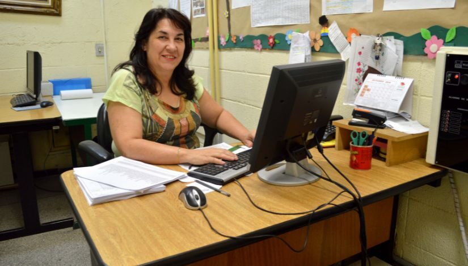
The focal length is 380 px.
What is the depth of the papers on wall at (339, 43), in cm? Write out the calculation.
Opposite edges: (329, 25), (349, 57)
Physical span across the view ≈ 17.7 cm
Span in the image = √((349 − 329)² + (57 − 25)²) = 38 px
Distance = focal length × physical span / span in the image = 380 × 17.7 / 38 = 177.0 cm
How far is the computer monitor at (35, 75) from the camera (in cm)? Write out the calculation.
Opposite edges: (35, 51), (35, 100)
Physical span across the view ≈ 36.4 cm
Span in the image = 100 − 51 = 49 px
Distance = focal length × physical span / span in the image = 380 × 36.4 / 49 = 282.3 cm
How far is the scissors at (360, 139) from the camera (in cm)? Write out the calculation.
Opposite edges: (350, 135), (369, 135)
Physical span across the view ≈ 7.1 cm
Span in the image = 369 − 350 = 19 px
Distance = focal length × physical span / span in the image = 380 × 7.1 / 19 = 142.0 cm
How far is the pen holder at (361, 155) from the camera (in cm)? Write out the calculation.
Opposite edges: (361, 145), (361, 169)
Physical span across the view ≈ 8.7 cm
Span in the image = 169 − 145 = 24 px
Distance = focal length × physical span / span in the image = 380 × 8.7 / 24 = 137.7 cm
